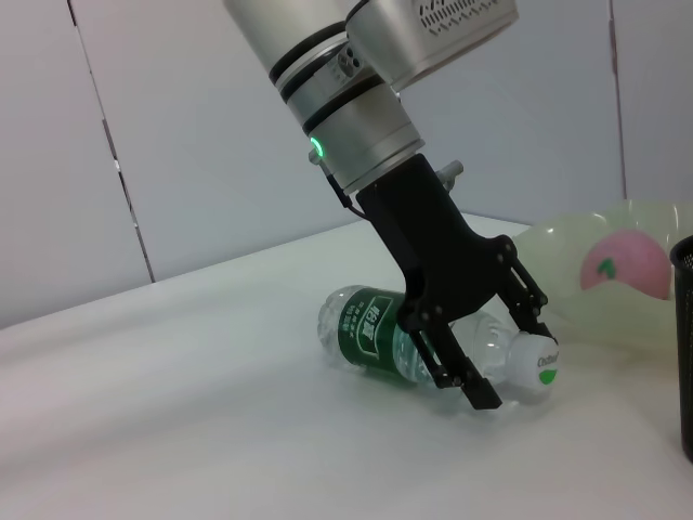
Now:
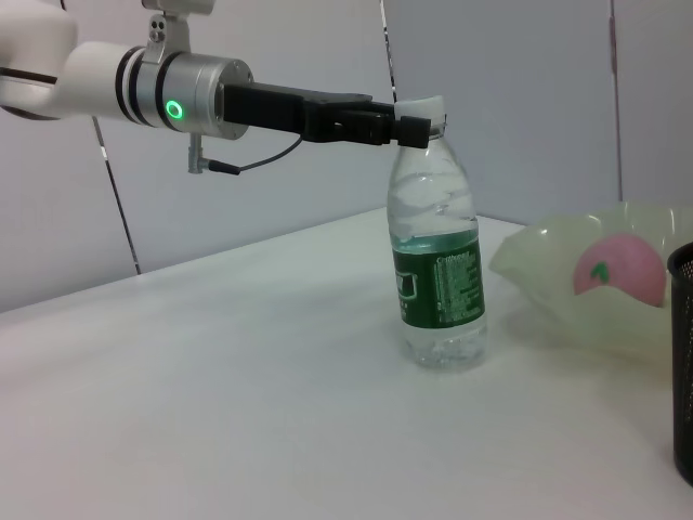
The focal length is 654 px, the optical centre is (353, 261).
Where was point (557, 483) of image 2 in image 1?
[570, 471]
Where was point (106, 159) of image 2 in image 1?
[119, 171]
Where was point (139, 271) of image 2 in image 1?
[153, 279]
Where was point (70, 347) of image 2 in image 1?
[91, 355]
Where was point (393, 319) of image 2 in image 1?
hidden
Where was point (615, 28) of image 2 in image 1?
[614, 30]
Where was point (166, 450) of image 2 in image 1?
[190, 450]
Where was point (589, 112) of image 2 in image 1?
[591, 112]
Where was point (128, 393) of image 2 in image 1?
[150, 398]
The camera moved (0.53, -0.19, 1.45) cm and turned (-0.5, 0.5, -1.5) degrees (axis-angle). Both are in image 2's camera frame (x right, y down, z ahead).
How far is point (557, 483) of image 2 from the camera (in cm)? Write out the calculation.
In image 1: (570, 471)
Lens distortion: small
With the camera's turn undone = (570, 471) rotated by (0.5, -0.5, 1.5) degrees = (558, 470)
Disparity in y = 470 - 483 = -13 px
Pixels from centre = 470 - 261 = 209 px
Depth = (focal length * move down - pixels from centre * move ahead) / disparity = (654 * (-0.19) - 209 * 1.45) / (-13) = (-124.26 - 303.05) / (-13) = -427.31 / (-13) = 32.9 cm
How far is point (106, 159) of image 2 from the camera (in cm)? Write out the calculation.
In image 1: (119, 171)
Lens distortion: small
With the camera's turn undone = (119, 171) rotated by (0.5, -0.5, 1.5) degrees = (115, 159)
Disparity in x = 115 - 106 = 9 px, too small to triangulate
Depth by eye ≈ 80.9 cm
